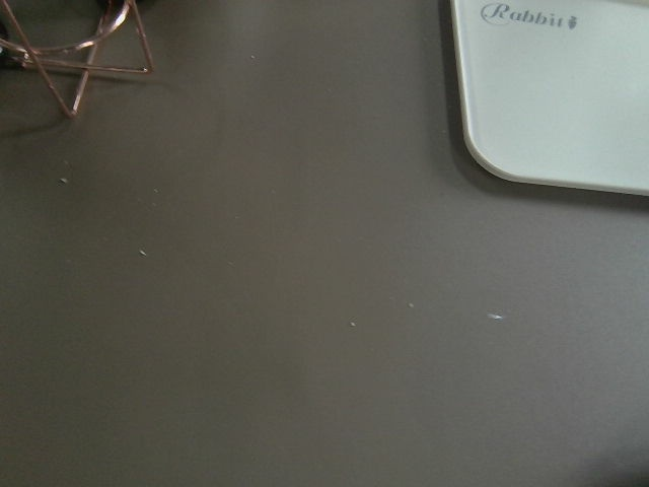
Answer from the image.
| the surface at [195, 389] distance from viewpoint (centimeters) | 25 |
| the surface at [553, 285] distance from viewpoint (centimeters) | 30 |
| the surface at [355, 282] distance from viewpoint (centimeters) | 29 |
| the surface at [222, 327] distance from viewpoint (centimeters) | 27 |
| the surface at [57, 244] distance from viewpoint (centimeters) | 28 |
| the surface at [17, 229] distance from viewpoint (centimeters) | 28 |
